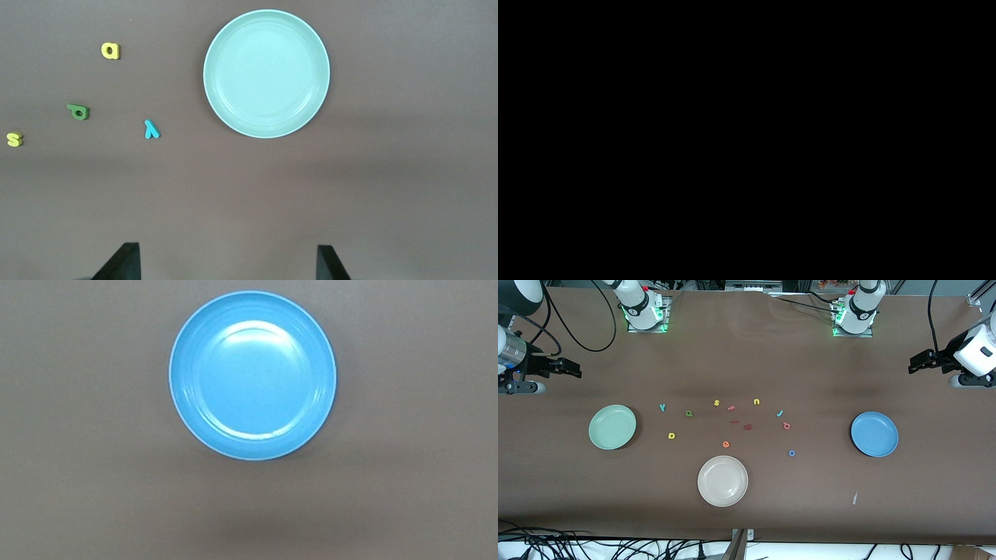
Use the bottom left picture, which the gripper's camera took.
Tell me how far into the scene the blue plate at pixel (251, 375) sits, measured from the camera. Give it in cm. 54.4 cm from the camera.
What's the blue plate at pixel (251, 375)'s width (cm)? Close to 19.8 cm.
